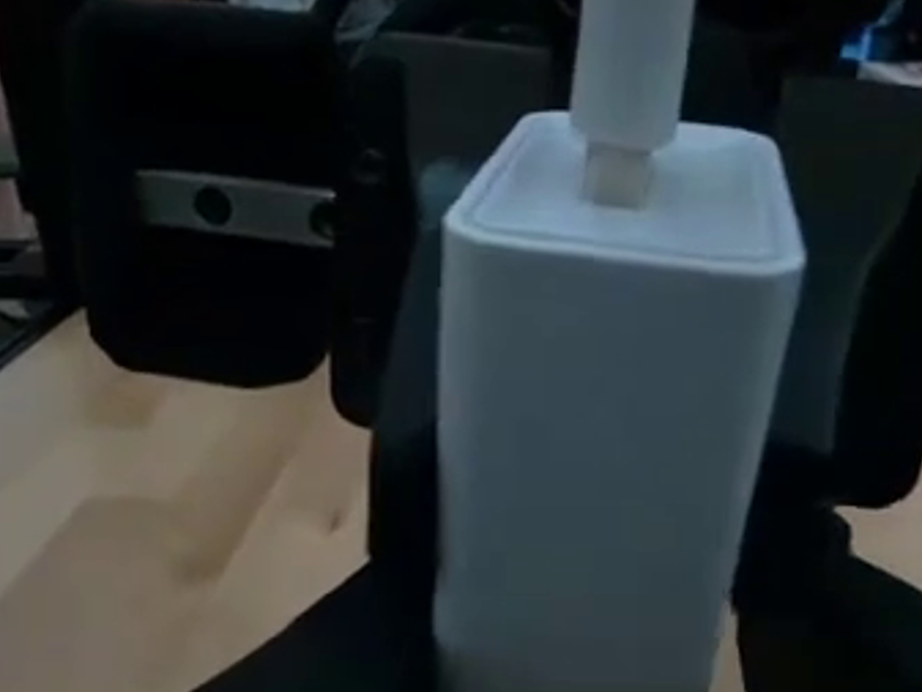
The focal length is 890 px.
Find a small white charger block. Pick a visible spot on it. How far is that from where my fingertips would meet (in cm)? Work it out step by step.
Where the fingertips would meet: pixel (601, 537), depth ≈ 10.9 cm
Small white charger block: pixel (619, 307), depth ≈ 6.5 cm
Forward = object depth - fingertip depth = 6.5 - 10.9 = -4.4 cm
Right of the fingertips ≈ -0.3 cm
Down from the fingertips ≈ -2.4 cm
Total distance = sqrt(forward^2 + right^2 + down^2) = sqrt((-4.4)^2 + (-0.3)^2 + (-2.4)^2) = 5.0 cm
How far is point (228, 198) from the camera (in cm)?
15.7
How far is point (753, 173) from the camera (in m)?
0.077
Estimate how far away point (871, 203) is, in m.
0.120
